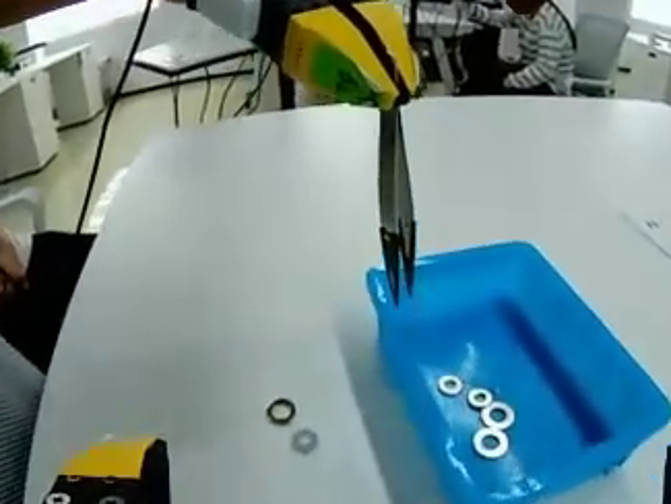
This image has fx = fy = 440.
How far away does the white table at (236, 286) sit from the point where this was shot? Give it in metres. Close to 0.358 metres.
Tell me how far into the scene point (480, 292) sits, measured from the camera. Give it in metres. Somewhere near 0.304 metres.
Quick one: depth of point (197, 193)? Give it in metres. 0.500 metres from the camera.
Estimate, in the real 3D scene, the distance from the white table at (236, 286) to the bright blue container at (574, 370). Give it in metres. The distance is about 0.265 metres.
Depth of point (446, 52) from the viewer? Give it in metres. About 2.153 metres from the camera.
